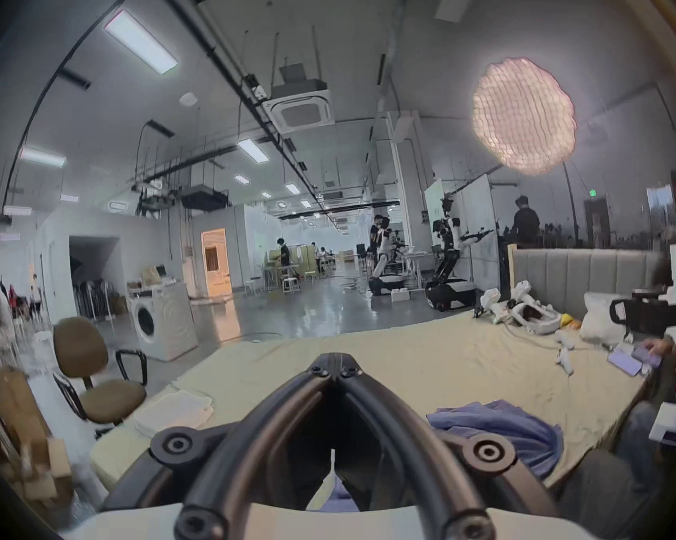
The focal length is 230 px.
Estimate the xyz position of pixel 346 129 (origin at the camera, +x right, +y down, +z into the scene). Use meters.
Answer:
(0.288, -4.650, 6.551)

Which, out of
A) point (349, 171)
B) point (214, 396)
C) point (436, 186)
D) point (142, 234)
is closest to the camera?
point (214, 396)

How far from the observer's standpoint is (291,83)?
2.61 metres

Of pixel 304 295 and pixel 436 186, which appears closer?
pixel 436 186

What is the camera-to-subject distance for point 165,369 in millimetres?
1809

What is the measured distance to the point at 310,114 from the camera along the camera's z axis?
3.07m

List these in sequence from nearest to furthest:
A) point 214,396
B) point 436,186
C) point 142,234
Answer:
1. point 214,396
2. point 436,186
3. point 142,234

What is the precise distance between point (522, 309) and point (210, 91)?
659.4 centimetres

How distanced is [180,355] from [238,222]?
5503 millimetres

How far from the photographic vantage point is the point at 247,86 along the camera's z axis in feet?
12.41

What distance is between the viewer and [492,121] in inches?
44.67

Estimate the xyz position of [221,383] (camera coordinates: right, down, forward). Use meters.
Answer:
(-0.499, 0.493, 0.814)

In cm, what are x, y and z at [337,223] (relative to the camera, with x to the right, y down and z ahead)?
(-2.9, -166.5, 787.6)

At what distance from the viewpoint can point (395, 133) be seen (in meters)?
4.36

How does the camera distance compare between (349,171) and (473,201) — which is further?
(349,171)

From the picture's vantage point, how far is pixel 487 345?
82.5 cm

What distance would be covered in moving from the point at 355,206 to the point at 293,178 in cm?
248.7

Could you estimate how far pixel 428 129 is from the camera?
20.507 feet

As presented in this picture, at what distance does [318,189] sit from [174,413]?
865.1 centimetres

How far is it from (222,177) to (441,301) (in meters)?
7.74

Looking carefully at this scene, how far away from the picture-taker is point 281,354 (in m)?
1.12

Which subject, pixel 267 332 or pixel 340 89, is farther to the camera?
pixel 340 89

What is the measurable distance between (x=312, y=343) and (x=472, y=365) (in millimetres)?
827
